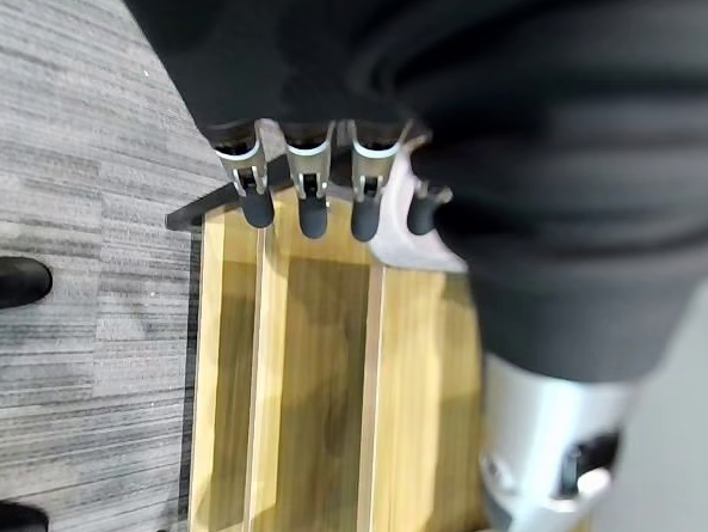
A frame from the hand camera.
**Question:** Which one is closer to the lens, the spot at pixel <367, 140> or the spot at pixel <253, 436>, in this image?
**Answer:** The spot at pixel <367, 140> is closer to the camera.

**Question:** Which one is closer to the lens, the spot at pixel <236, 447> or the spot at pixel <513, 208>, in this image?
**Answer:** The spot at pixel <513, 208> is closer to the camera.

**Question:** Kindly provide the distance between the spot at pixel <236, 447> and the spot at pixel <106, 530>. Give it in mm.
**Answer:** About 217 mm.

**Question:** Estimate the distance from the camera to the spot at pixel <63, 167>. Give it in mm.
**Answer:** Close to 525 mm.

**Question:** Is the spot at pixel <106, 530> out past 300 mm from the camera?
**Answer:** Yes

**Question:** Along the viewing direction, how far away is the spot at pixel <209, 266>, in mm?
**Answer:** 543 mm or so.

